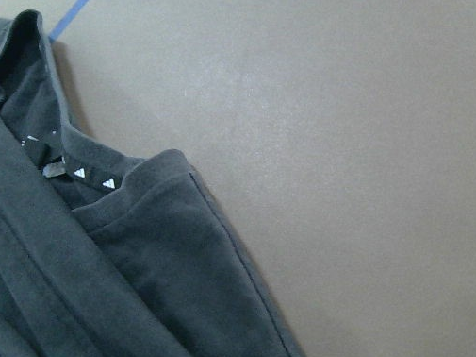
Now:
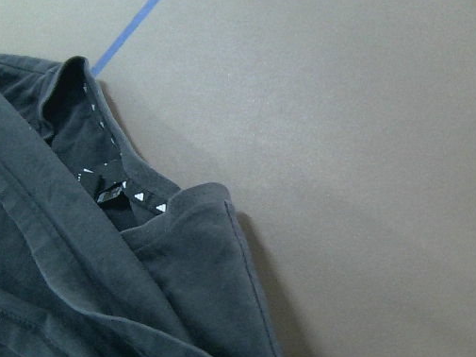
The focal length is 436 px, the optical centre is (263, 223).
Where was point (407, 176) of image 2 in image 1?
[423, 110]
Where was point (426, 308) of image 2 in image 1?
[454, 265]
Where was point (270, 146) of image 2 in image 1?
[258, 90]
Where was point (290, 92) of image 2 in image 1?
[280, 28]
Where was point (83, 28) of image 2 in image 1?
out of view
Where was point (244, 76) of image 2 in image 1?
[227, 15]
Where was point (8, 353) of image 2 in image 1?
out of view
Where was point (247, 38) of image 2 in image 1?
out of view
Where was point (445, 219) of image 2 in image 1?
[472, 157]
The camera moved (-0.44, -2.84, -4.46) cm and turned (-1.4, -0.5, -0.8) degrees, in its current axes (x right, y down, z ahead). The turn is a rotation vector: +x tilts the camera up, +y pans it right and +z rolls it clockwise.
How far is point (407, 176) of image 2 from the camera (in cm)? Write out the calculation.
In image 1: (423, 110)
Lens distortion: small
Corrected for the turn = (423, 110) rotated by (1.4, 0.5, 0.8) degrees = (430, 100)
Shift in y = 100 - 176 = -76 px
Pixels from centre = 100 - 223 = -123 px
Depth = (focal length · move down - pixels from centre · move ahead) / shift = (436 · (-2.84) - (-123) · (-4.46)) / (-76) = (-1238.24 - 548.58) / (-76) = -1786.82 / (-76) = 23.5 cm
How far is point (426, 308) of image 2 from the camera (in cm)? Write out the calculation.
In image 1: (454, 265)
Lens distortion: small
Corrected for the turn = (454, 265) rotated by (1.4, 0.5, 0.8) degrees = (458, 257)
Shift in y = 257 - 308 = -51 px
Pixels from centre = 257 - 223 = 34 px
Depth = (focal length · move down - pixels from centre · move ahead) / shift = (436 · (-2.84) - 34 · (-4.46)) / (-51) = (-1238.24 - (-151.64)) / (-51) = -1086.6 / (-51) = 21.3 cm
